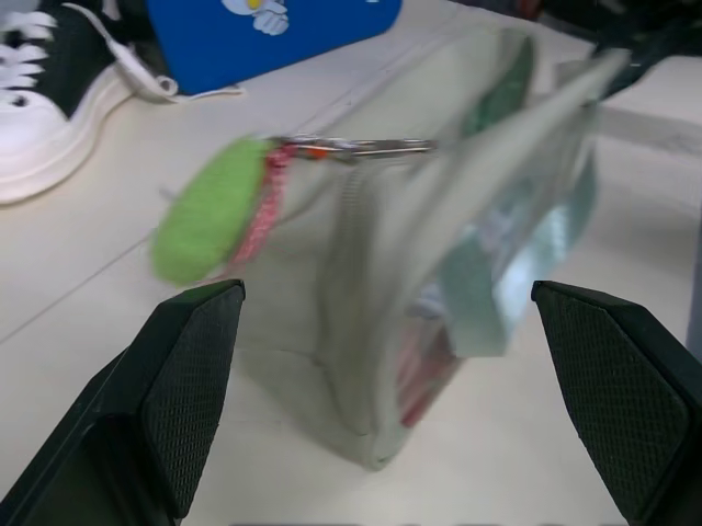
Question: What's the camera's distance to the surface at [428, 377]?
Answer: Approximately 21.7 cm.

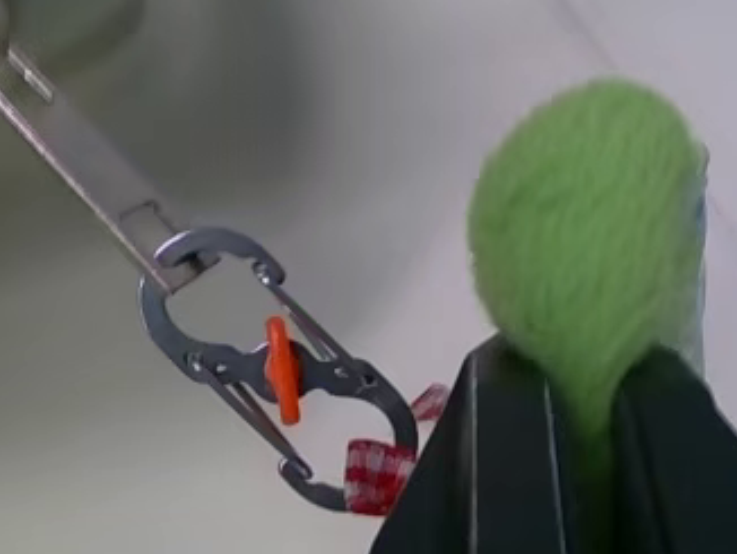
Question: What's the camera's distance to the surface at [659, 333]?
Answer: Approximately 7.8 cm.

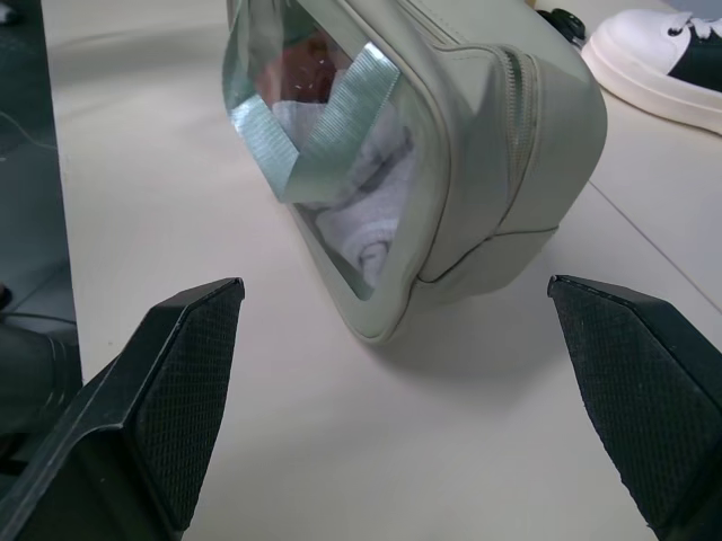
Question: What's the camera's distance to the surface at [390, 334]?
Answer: Approximately 22.0 cm.

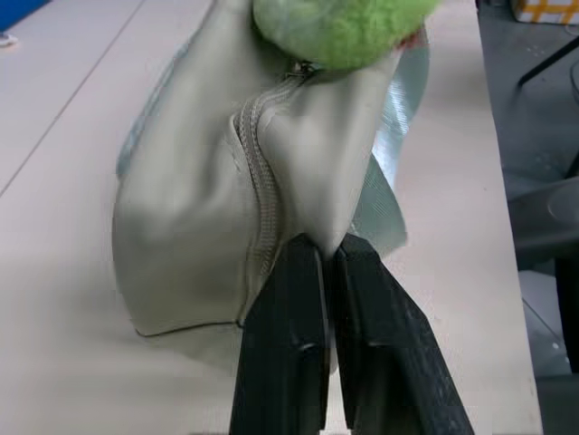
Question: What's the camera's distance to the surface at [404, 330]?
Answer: Approximately 6.3 cm.

